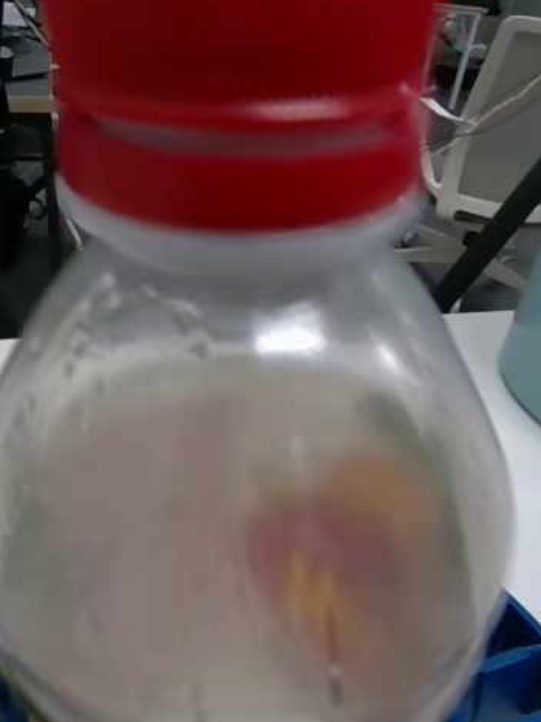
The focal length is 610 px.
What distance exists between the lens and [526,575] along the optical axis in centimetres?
25.4

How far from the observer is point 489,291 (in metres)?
2.242

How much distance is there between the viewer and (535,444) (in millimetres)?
323

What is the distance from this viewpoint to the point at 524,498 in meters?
0.290

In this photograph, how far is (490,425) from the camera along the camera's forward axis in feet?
1.085

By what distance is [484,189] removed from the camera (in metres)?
1.878

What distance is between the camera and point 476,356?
38.1cm

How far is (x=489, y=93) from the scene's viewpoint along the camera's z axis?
169.1cm
